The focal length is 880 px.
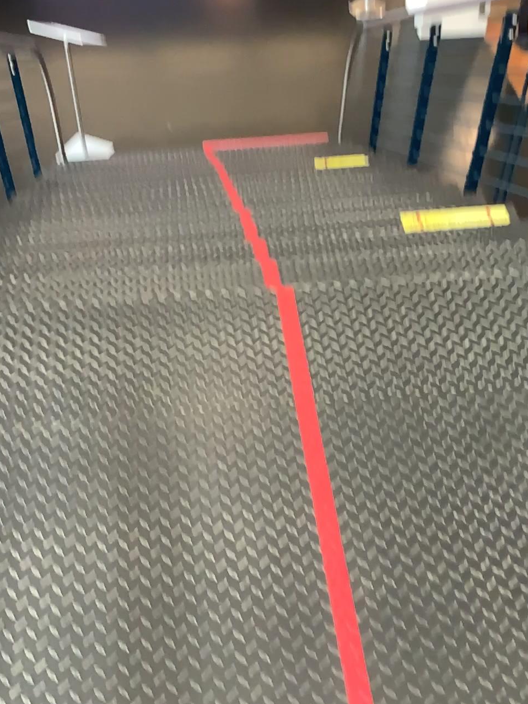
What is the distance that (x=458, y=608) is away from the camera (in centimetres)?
179

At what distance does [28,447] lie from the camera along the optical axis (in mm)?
2020

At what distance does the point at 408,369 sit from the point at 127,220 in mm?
1764

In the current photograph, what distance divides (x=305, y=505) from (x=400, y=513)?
205 mm

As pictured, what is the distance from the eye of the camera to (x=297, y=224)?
3255 millimetres

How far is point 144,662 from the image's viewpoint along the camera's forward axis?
1708 millimetres

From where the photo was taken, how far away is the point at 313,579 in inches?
71.9

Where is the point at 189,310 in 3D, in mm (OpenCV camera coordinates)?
(-202, -111, 2374)

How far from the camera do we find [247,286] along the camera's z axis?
98.1 inches

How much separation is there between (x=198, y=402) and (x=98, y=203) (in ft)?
6.93

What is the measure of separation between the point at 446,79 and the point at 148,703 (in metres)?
3.70

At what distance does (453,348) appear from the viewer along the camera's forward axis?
2237 mm

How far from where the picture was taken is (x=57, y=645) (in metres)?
1.72

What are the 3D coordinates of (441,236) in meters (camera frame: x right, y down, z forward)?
(0.58, -0.38, 2.89)

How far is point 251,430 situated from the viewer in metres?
2.05

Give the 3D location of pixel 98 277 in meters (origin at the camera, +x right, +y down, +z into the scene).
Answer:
(-0.51, -0.23, 2.67)
